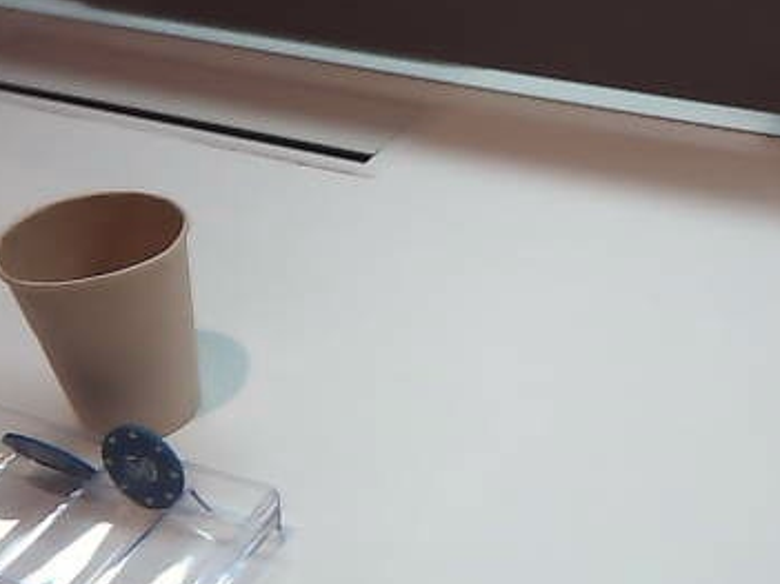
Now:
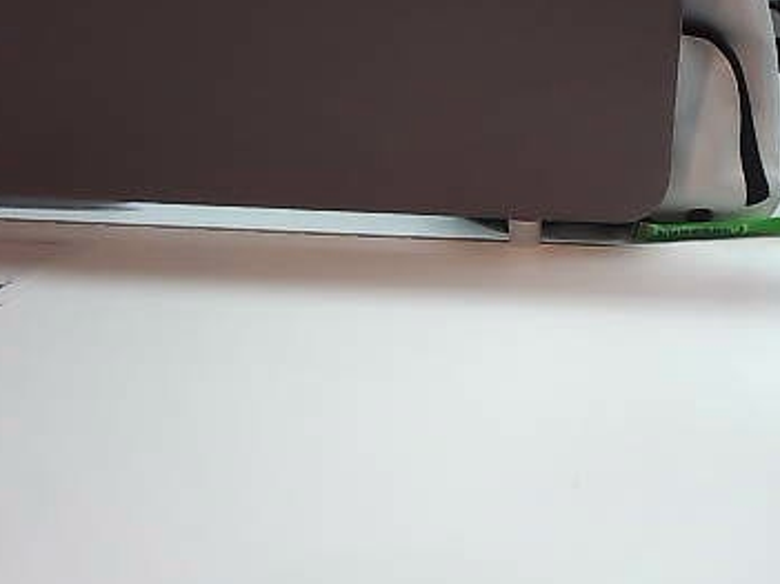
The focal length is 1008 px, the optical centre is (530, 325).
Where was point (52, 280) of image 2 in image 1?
[414, 153]
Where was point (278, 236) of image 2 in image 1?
[623, 119]
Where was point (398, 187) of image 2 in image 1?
[758, 84]
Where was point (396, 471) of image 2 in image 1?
[750, 444]
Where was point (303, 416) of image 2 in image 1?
[656, 358]
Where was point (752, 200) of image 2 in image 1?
out of view
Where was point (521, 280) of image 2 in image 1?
out of view
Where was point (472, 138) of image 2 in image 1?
out of view
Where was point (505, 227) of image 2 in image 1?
out of view
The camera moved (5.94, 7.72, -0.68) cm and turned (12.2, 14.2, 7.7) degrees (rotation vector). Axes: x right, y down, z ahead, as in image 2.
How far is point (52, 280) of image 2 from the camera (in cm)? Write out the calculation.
Same point in image 1: (414, 153)
Lens distortion: small
Corrected for the turn = (414, 153) rotated by (-12.2, -14.2, -7.7) degrees = (142, 401)
Parallax in y = 401 - 280 = 121 px
Pixels from centre = 401 - 325 = 76 px
Depth = (focal length × move down - pixels from centre × move ahead) / parallax = (1008 × 7.72 - 76 × (-0.68)) / 121 = (7781.76 - (-51.68)) / 121 = 7833.44 / 121 = 64.7 cm
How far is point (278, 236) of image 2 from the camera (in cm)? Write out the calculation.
Same point in image 1: (623, 119)
Lens distortion: small
Corrected for the turn = (623, 119) rotated by (-12.2, -14.2, -7.7) degrees = (358, 342)
Parallax in y = 342 - 236 = 106 px
Pixels from centre = 342 - 325 = 17 px
Depth = (focal length × move down - pixels from centre × move ahead) / parallax = (1008 × 7.72 - 17 × (-0.68)) / 106 = (7781.76 - (-11.56)) / 106 = 7793.32 / 106 = 73.5 cm
